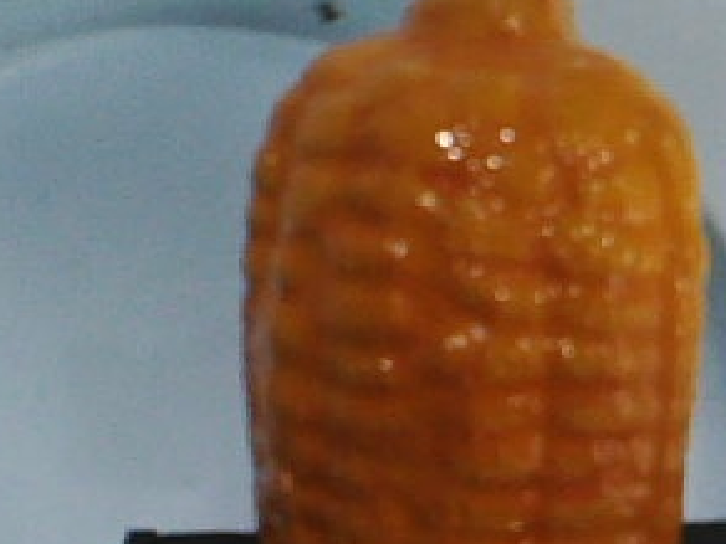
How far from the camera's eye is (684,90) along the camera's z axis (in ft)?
0.662

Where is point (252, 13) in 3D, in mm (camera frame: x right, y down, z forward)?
(-18, -42, 200)

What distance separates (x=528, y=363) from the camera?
0.309 ft

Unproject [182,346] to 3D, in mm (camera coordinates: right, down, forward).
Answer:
(-30, 12, 207)

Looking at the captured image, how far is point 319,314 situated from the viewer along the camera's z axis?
0.320 ft

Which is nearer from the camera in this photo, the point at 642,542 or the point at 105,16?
the point at 642,542

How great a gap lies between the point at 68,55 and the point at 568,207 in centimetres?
12.6

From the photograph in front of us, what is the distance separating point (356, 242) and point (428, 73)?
1.5 cm

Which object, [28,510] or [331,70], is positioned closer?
[331,70]

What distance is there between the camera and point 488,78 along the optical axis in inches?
3.81

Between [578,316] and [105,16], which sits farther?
[105,16]

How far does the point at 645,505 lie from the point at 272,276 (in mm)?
36

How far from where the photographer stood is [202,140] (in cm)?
20.4

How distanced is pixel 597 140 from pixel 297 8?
0.111 meters

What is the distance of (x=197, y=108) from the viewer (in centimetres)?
20.3

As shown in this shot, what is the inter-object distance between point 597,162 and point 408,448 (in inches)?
1.06

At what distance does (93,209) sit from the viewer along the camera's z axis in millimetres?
206

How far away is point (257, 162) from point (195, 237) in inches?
3.94

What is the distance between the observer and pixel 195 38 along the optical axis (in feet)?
0.656

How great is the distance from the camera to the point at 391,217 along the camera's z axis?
0.310ft

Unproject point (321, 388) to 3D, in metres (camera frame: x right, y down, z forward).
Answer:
(-0.003, 0.009, 0.098)
